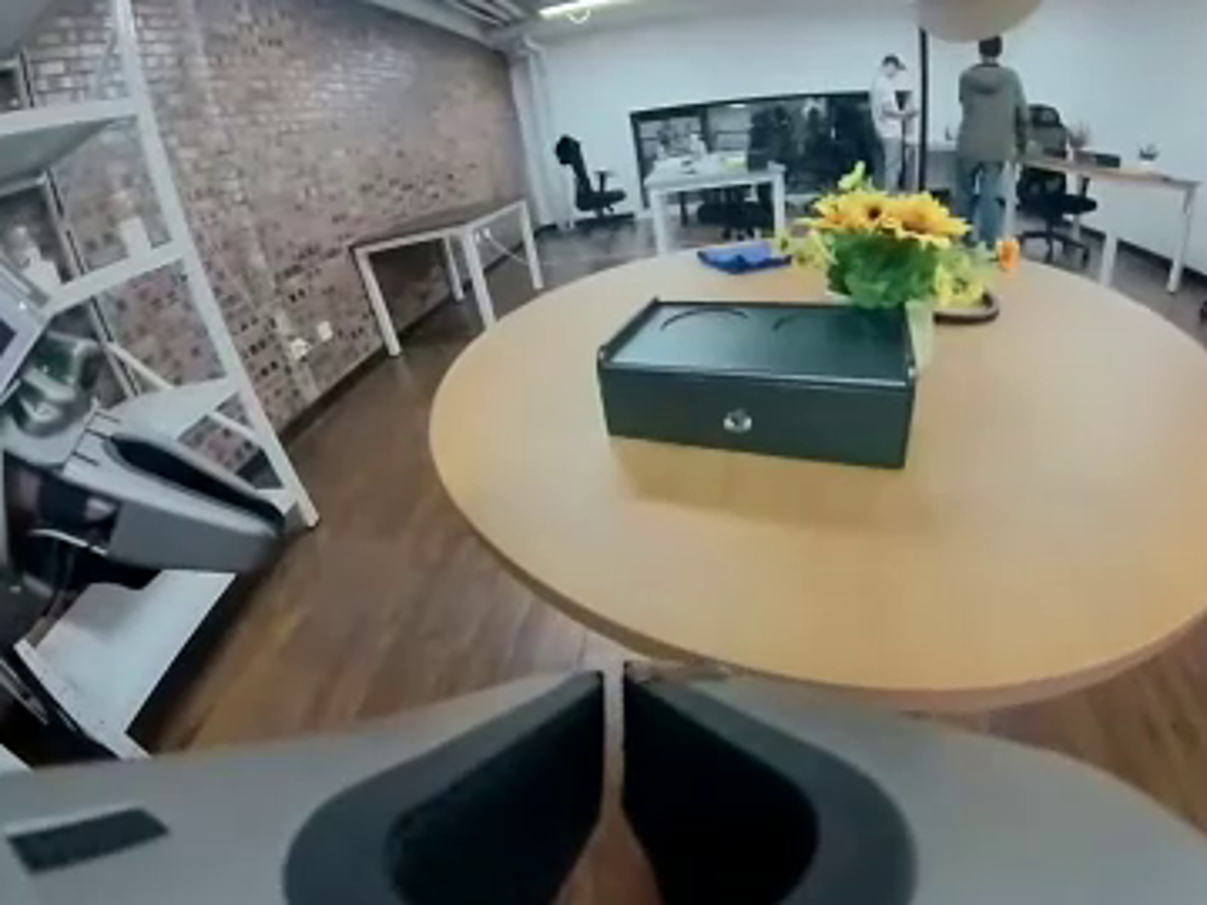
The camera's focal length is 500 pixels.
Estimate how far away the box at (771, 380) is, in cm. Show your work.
Real size ~ 23.0 cm
Endpoints: (597, 368), (912, 390)
Size in the image = sqrt((912 - 597)**2 + (390 - 368)**2) = 316 px
Depth = focal length * real size / size in the image = 500 * 23.0 / 316 = 36.4 cm
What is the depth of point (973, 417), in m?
0.359
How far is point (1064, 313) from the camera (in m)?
0.487
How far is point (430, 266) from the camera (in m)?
3.631
